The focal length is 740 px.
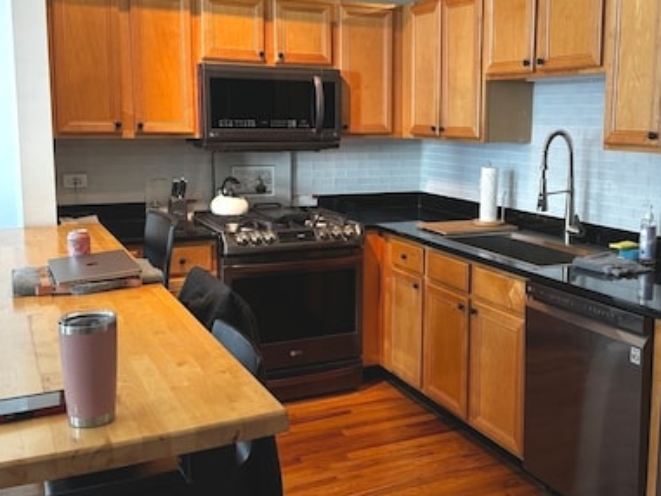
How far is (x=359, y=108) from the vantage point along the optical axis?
13.8ft

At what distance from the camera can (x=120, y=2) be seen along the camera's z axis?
365 cm

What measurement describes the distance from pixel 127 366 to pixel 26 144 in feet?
7.34

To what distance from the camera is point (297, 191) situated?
177 inches

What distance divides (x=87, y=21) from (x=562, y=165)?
240 centimetres

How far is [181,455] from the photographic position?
1364 millimetres

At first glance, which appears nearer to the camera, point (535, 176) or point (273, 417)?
point (273, 417)

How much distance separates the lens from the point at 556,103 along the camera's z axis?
3.58 meters

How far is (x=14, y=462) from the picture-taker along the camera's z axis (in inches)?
46.8

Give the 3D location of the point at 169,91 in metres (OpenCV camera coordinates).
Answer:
(-0.81, -0.80, 3.82)

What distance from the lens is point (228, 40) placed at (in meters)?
3.85

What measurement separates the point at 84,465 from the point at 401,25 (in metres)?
3.48

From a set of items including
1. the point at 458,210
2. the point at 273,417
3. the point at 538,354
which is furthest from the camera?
the point at 458,210

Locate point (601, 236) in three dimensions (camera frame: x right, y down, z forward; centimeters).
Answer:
(125, -5, 334)

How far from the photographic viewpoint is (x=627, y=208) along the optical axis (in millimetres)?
3197

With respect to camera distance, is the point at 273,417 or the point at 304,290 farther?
the point at 304,290

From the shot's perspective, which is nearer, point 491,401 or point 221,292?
point 221,292

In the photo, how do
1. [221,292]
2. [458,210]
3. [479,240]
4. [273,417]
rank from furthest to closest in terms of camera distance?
[458,210] → [479,240] → [221,292] → [273,417]

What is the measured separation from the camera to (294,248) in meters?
3.76

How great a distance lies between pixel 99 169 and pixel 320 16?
4.74 ft

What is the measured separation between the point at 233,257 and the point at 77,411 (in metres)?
2.37

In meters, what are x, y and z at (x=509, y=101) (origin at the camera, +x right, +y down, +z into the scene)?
(0.90, -0.74, 3.66)

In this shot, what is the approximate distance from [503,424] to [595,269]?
2.60ft
